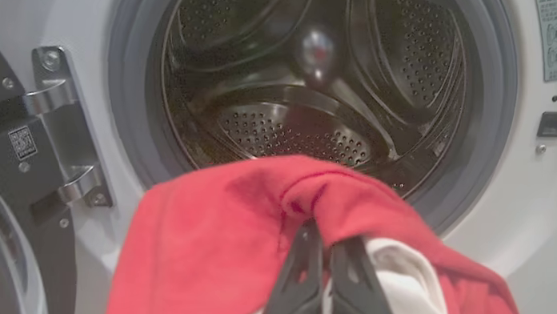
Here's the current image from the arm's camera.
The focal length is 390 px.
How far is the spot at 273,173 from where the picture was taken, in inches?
4.0 in
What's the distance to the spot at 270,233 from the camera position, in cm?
10.0 cm
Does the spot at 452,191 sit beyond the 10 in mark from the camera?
Yes
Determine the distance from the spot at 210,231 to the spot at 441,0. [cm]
26.9 cm
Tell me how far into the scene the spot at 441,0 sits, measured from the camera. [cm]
28.6 cm
